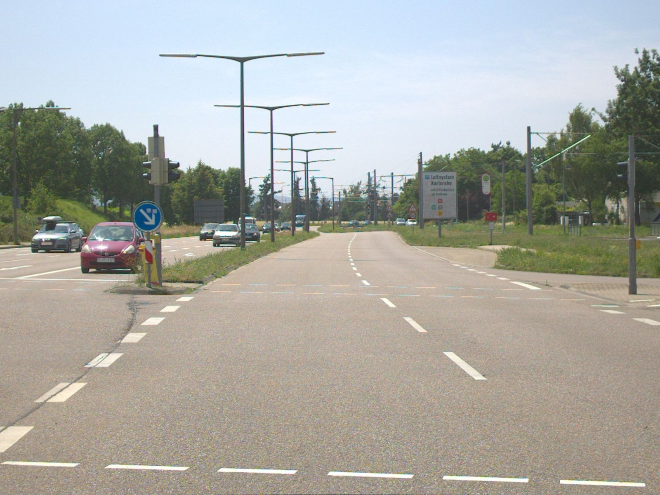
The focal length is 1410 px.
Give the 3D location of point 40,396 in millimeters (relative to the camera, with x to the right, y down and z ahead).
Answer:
(-2548, 1305, 12438)

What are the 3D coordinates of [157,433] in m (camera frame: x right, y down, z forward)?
(-1.24, 1.32, 10.12)

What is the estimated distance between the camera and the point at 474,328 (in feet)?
66.9

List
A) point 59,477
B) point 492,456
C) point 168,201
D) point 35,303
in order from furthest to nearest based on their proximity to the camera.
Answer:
point 168,201 → point 35,303 → point 492,456 → point 59,477

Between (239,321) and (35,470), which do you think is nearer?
(35,470)

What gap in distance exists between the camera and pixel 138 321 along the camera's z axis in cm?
2163

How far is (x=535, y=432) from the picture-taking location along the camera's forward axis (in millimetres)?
10386

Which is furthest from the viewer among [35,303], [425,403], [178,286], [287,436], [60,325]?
[178,286]

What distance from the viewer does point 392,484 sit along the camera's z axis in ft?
27.1

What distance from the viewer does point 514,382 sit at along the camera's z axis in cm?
1362

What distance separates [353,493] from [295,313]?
15.6 metres

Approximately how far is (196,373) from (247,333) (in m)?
5.12

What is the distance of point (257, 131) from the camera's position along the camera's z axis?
63.4 m

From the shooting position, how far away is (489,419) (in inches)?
432

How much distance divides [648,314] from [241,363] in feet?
36.7

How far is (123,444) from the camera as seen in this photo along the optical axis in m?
9.75

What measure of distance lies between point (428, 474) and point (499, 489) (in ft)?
2.15

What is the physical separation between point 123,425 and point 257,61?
53583 millimetres

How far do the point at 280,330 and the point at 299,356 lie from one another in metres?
3.99

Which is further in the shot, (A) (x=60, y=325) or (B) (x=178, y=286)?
(B) (x=178, y=286)

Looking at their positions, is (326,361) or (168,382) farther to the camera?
(326,361)

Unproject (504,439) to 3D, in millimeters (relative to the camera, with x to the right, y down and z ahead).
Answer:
(1233, 1347, 10020)

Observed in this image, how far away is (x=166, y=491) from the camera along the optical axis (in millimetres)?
8047
